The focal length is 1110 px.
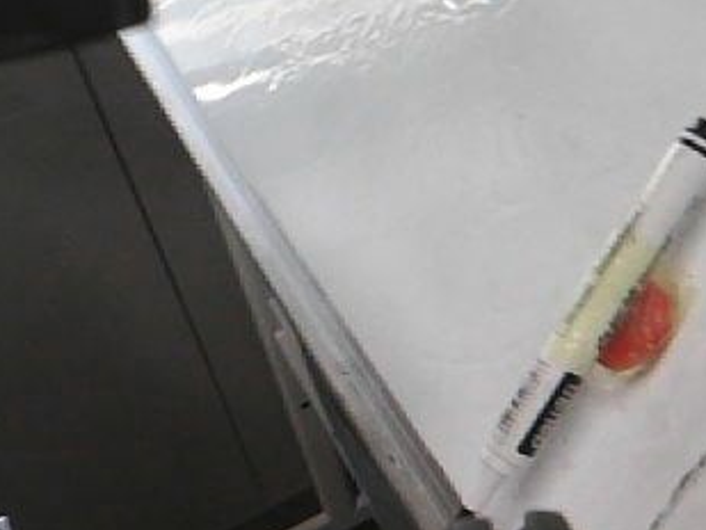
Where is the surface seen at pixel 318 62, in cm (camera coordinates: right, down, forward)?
(-1.5, -9.5, 53.6)

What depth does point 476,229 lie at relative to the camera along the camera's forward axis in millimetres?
408

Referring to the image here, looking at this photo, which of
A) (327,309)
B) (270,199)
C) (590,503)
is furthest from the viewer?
(270,199)

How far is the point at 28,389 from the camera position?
118.6 centimetres

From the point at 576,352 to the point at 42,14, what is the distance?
0.539 feet

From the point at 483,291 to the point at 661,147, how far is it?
0.08 m

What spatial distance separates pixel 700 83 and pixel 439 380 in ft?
0.45

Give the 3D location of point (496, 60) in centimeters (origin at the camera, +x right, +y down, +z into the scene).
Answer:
(5.5, -7.9, 43.0)

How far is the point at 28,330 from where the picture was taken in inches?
45.14

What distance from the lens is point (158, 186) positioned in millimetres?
1101

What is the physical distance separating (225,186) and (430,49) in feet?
0.46

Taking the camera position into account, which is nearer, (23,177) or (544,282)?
(544,282)

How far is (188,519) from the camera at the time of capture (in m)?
1.36

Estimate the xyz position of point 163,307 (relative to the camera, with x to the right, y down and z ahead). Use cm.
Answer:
(-19.1, 4.4, 118.4)

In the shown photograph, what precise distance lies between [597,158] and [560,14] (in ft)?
0.23

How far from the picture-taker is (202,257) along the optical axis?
116.5cm

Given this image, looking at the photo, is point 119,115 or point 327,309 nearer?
point 327,309

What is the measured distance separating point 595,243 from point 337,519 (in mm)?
1119

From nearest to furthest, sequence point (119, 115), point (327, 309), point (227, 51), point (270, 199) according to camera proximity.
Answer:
point (327, 309)
point (270, 199)
point (227, 51)
point (119, 115)

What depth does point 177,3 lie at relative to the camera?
2.232 ft

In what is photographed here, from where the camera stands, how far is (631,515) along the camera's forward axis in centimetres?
31.5

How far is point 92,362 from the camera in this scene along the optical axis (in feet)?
3.92

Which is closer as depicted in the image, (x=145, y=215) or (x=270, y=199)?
(x=270, y=199)
